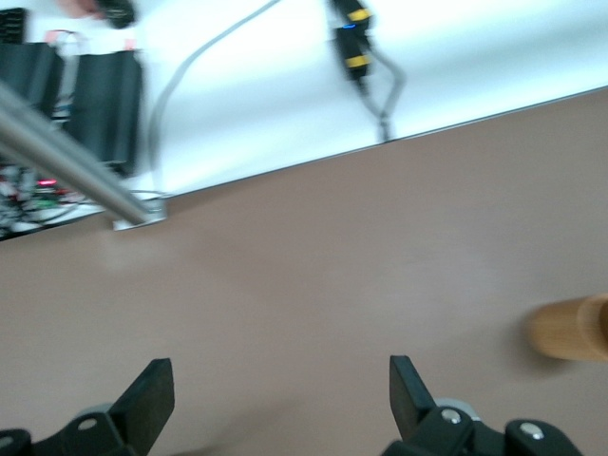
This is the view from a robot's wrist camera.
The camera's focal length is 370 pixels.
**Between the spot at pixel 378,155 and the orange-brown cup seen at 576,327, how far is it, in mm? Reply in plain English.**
Estimated: 382 mm.

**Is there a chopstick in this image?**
no

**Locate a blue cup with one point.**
I can't tell, because I don't see any blue cup.

